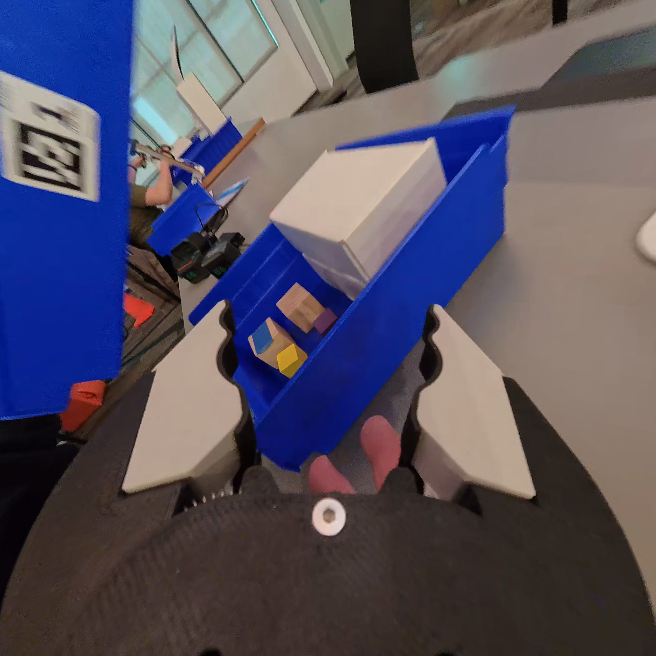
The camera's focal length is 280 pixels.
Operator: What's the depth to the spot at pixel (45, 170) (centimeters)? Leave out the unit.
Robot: 12.5
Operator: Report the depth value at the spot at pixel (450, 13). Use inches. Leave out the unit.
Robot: 112.5
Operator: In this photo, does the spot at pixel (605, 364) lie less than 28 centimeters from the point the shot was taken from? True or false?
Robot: true
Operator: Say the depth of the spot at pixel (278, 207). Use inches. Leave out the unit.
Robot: 12.6
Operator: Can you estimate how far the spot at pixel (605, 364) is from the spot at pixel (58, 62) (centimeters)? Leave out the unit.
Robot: 31.9
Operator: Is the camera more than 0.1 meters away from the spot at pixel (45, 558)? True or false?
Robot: false
